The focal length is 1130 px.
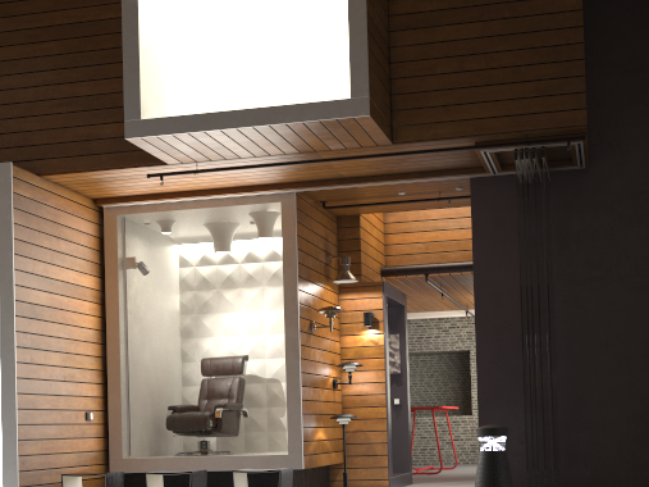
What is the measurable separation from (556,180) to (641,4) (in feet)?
5.78

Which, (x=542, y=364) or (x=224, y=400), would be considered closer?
(x=542, y=364)

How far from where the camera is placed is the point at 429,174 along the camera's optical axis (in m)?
10.7

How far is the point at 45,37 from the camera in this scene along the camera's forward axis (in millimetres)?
10620

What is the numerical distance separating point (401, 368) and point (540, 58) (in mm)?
5232

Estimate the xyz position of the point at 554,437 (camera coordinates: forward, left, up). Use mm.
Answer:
(9279, -1915, -1602)

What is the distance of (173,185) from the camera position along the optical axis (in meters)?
11.0

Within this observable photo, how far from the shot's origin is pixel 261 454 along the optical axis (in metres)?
11.3

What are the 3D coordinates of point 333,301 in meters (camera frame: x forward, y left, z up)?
(12.40, -0.10, -0.64)

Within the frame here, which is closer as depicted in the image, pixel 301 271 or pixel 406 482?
pixel 301 271

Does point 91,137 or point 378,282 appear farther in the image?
point 378,282

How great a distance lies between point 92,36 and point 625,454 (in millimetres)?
6107

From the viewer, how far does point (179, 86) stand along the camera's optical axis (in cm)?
1015

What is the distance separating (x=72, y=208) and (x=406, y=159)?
327 centimetres

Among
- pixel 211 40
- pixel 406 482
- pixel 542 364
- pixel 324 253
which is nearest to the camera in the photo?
pixel 542 364

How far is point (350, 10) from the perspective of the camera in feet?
29.3

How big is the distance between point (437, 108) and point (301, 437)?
3384 millimetres

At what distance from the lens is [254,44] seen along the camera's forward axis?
10959 mm

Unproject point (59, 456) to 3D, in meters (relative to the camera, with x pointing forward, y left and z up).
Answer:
(10.29, 2.44, -1.95)

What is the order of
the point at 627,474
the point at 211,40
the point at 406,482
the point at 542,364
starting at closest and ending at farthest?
the point at 542,364 → the point at 627,474 → the point at 211,40 → the point at 406,482

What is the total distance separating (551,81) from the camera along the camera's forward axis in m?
9.41

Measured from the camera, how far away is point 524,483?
33.9 feet

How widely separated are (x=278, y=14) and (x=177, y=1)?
109 cm
